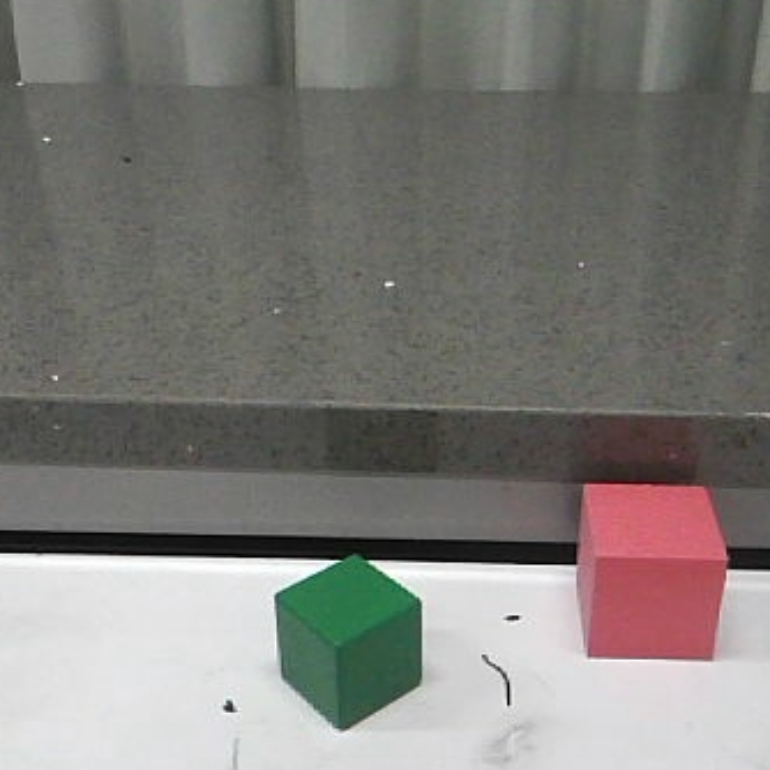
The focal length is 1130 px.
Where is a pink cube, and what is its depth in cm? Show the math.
Position in the image: (651, 545)
Opposite edges: (649, 655), (654, 484)
Size in the image = sqrt((654 - 649)^2 + (655 - 484)^2) = 171 px
Actual size ≈ 8.1 cm
Depth = focal length * actual size / size in the image = 1130 * 8.1 / 171 = 53.5 cm
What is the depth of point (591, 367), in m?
0.590
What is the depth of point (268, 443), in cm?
57.2
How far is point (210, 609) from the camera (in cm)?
56.8
